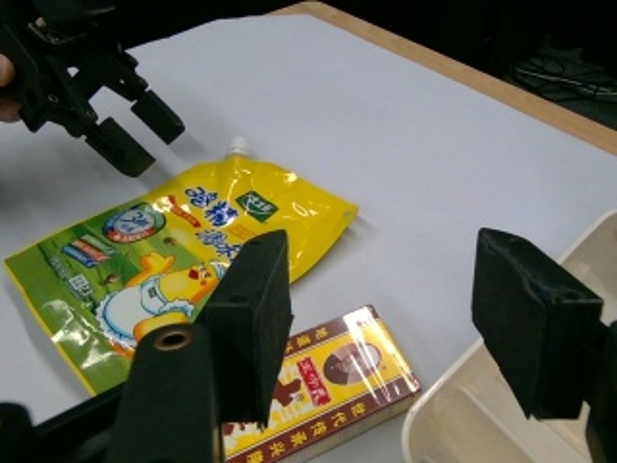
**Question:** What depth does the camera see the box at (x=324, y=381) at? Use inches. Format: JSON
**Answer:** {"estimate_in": 8.7}

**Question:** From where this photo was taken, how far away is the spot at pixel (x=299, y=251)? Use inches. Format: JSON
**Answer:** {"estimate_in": 11.8}

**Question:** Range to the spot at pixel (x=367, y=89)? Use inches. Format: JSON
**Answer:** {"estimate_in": 18.0}

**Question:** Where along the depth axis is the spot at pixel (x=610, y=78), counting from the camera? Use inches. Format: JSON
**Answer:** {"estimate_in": 67.0}

